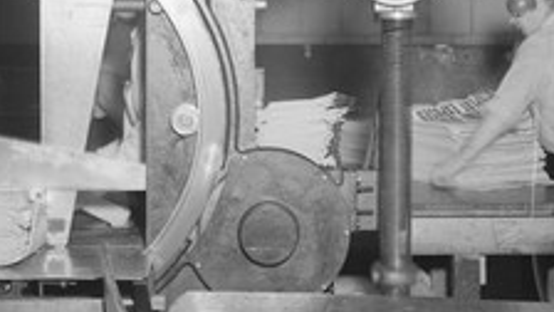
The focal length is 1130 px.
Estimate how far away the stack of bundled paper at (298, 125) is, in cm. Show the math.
Opposite edges: (258, 111), (351, 110)
True size ~ 18.6 cm
Size in pixels = sqrt((351 - 258)**2 + (111 - 110)**2) = 93 px
Distance = focal length * true size / size in pixels = 1130 * 18.6 / 93 = 226.0 cm
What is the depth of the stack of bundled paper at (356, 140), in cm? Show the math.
Opposite edges: (356, 117), (356, 169)
True size ~ 12.6 cm
Size in pixels = 169 - 117 = 52 px
Distance = focal length * true size / size in pixels = 1130 * 12.6 / 52 = 273.8 cm
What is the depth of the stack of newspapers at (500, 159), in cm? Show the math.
Opposite edges: (410, 155), (544, 155)
True size ~ 32.0 cm
Size in pixels = 544 - 410 = 134 px
Distance = focal length * true size / size in pixels = 1130 * 32.0 / 134 = 269.9 cm
